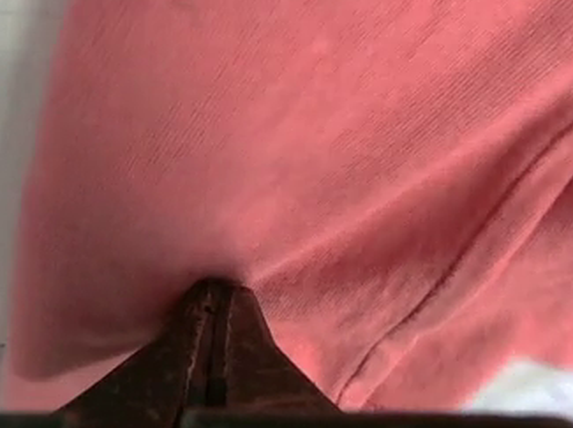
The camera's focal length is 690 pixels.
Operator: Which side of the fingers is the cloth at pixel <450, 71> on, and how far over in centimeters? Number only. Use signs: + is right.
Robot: +3.8
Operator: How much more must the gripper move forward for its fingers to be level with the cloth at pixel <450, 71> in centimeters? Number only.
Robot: 0.9
